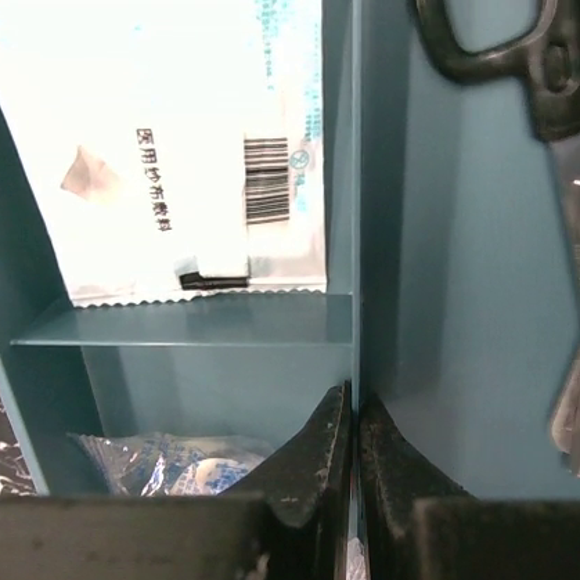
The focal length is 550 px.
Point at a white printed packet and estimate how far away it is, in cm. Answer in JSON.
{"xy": [165, 115], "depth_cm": 10.7}
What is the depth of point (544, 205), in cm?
12.0
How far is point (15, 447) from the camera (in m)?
0.432
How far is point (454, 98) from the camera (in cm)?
11.1
